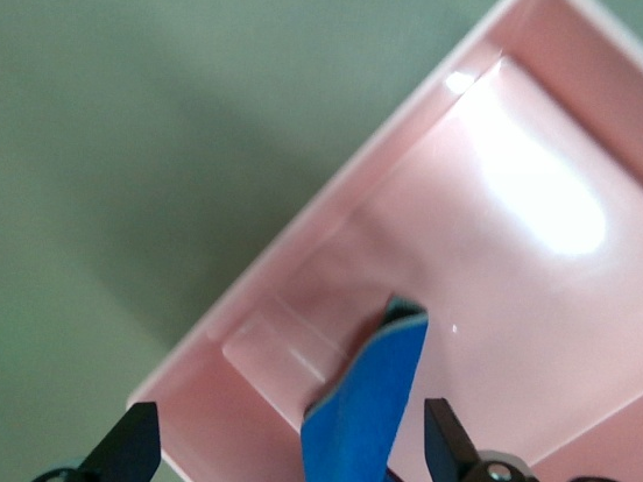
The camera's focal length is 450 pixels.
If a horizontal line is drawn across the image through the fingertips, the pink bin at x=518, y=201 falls above it.
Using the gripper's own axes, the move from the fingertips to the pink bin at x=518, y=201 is 138 mm to the right, 70 mm up and 133 mm forward.
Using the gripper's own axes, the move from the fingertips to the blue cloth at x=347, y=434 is 26 mm to the right, 65 mm down and 93 mm forward.
